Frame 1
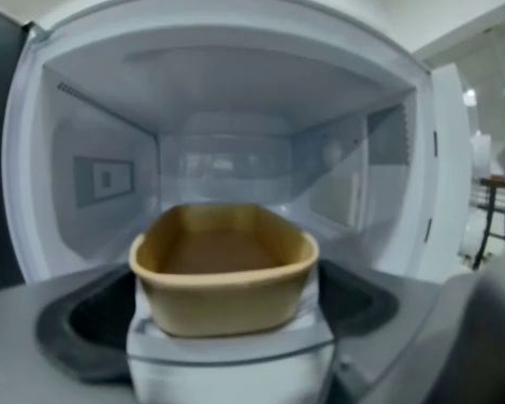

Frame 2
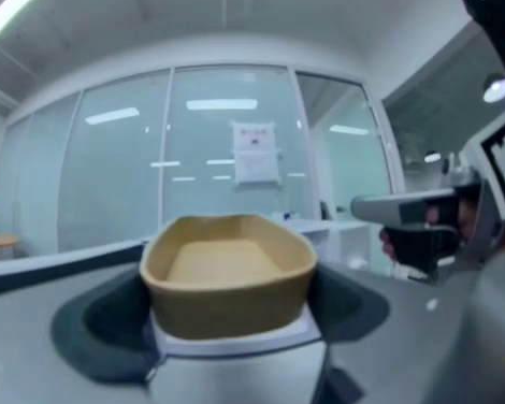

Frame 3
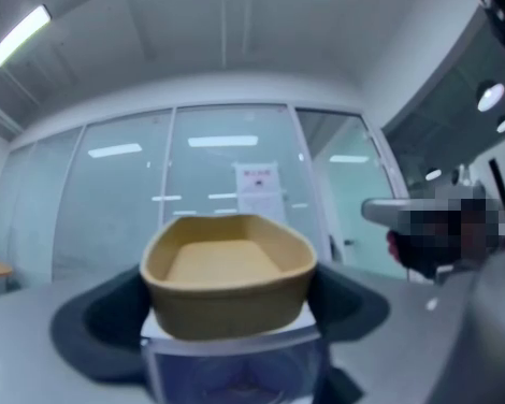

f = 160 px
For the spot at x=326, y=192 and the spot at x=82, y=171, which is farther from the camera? The spot at x=326, y=192, I'd say.
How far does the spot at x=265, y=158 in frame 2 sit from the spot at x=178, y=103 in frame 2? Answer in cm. Approximately 80.8 cm.
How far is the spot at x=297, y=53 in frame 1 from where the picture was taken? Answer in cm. I'd say 7.4 cm.
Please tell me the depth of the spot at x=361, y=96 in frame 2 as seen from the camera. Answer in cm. Looks like 143.8 cm.
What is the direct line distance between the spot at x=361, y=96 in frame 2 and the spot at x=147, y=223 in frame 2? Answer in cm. Straight line: 237.5 cm.
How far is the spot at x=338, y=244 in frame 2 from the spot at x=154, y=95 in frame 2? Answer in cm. roughly 153.9 cm
